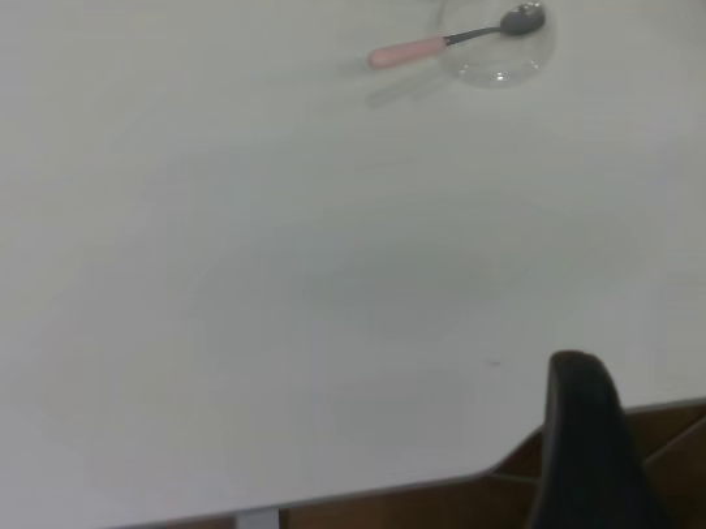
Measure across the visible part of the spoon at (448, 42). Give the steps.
Actual span ≈ 13.1 cm
Edges: (371, 66), (544, 13)
Apparent span = √((544 - 371)² + (66 - 13)²) = 181 px
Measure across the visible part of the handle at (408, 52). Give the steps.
Actual span ≈ 5.7 cm
Edges: (367, 62), (446, 43)
Apparent span = √((446 - 367)² + (62 - 43)²) = 81 px
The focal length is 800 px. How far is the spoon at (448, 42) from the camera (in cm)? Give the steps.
Distance from the camera = focal length × actual span / apparent span = 800 × 13.1 / 181 = 57.9 cm
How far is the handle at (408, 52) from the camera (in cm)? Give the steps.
Distance from the camera = focal length × actual span / apparent span = 800 × 5.7 / 81 = 56.3 cm
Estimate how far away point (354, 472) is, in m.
0.447
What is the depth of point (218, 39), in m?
0.574
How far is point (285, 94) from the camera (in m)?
0.554
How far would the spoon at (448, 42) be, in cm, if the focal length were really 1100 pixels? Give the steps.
Distance from the camera = focal length × actual span / apparent span = 1100 × 13.1 / 181 = 79.6 cm
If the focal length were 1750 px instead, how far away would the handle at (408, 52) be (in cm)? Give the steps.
Distance from the camera = focal length × actual span / apparent span = 1750 × 5.7 / 81 = 123.1 cm
